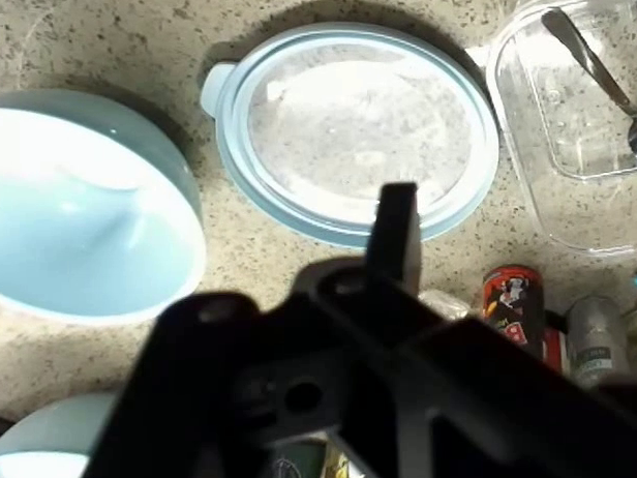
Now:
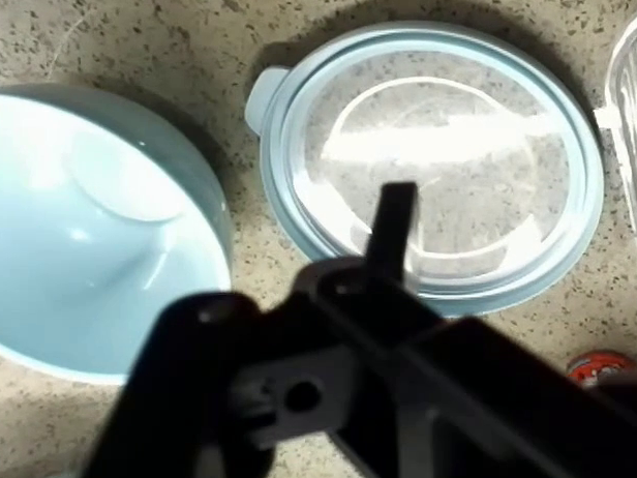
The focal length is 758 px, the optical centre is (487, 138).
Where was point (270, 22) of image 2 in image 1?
[215, 26]
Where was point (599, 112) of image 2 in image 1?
[490, 85]
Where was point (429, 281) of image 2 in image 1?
[365, 222]
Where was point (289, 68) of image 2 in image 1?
[235, 63]
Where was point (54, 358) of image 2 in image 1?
[60, 308]
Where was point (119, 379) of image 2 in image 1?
[116, 319]
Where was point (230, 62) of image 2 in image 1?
[183, 59]
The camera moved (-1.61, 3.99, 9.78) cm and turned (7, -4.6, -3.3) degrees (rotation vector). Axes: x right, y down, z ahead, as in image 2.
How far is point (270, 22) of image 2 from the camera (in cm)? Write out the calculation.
Same point in image 1: (215, 26)
Lens distortion: small
Corrected for the turn = (215, 26) rotated by (-7, 4.6, 3.3) degrees = (289, 108)
Shift in y = 108 - 22 = 86 px
Pixels from centre = 108 - 138 = -30 px
Depth = (focal length * move down - pixels from centre * move ahead) / shift = (758 * 3.99 - (-30) * 9.78) / 86 = (3024.42 - (-293.4)) / 86 = 3317.82 / 86 = 38.6 cm
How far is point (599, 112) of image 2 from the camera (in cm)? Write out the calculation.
Same point in image 1: (490, 85)
Lens distortion: small
Corrected for the turn = (490, 85) rotated by (-7, 4.6, 3.3) degrees = (551, 180)
Shift in y = 180 - 112 = 68 px
Pixels from centre = 180 - 138 = 42 px
Depth = (focal length * move down - pixels from centre * move ahead) / shift = (758 * 3.99 - 42 * 9.78) / 68 = (3024.42 - 410.76) / 68 = 2613.66 / 68 = 38.4 cm
